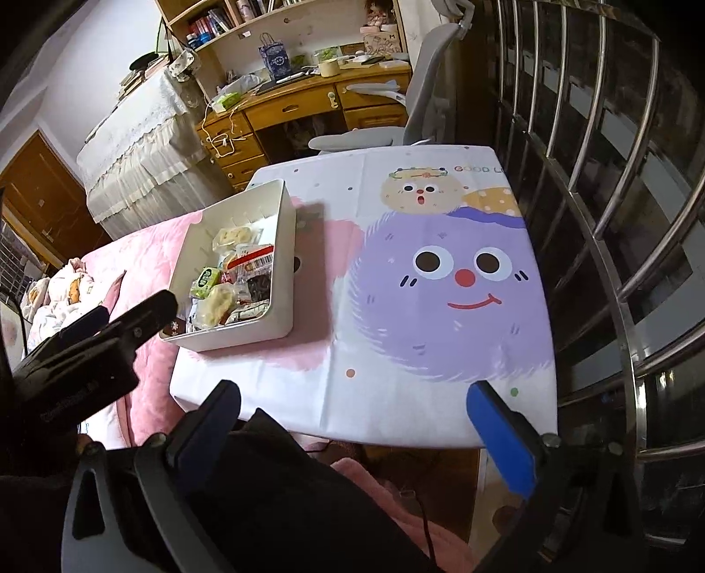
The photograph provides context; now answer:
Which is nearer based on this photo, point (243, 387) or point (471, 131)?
point (243, 387)

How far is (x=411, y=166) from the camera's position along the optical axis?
54.6 cm

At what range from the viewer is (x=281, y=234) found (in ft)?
1.41

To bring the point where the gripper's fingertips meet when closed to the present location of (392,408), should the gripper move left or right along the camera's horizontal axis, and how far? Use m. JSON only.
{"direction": "right", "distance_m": 0.050}

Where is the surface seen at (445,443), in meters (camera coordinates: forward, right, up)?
(0.296, 0.116, -0.176)

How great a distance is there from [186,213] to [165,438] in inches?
77.19

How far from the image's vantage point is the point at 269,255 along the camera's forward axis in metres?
0.41

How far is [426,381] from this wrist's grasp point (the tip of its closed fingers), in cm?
23.9

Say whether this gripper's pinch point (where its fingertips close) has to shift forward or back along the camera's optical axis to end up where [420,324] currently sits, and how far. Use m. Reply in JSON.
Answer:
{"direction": "forward", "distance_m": 0.247}

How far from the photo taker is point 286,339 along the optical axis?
415 millimetres

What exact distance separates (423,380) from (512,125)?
28.62 inches

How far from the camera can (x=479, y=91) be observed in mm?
640

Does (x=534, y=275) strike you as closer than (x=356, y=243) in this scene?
Yes

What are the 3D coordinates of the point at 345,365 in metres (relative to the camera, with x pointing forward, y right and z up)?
(0.374, -0.012, -0.086)

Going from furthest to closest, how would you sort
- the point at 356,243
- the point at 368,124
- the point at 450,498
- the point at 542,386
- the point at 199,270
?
the point at 368,124 > the point at 450,498 > the point at 199,270 > the point at 356,243 > the point at 542,386

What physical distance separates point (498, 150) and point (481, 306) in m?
0.71

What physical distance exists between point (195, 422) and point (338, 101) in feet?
4.40

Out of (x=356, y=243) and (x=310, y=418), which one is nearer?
(x=310, y=418)

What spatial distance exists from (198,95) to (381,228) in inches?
63.59

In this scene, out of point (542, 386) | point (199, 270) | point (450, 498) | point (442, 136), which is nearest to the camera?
point (542, 386)

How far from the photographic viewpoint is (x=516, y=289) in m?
0.36

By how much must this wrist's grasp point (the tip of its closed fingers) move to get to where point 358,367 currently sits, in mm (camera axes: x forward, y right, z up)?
(240, 5, -52)

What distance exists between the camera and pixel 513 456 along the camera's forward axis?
7.1 cm

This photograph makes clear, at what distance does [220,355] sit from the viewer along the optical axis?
430mm

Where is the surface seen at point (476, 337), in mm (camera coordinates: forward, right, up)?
(347, 171, -47)

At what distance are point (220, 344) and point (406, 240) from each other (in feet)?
1.18

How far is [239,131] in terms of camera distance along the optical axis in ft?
3.69
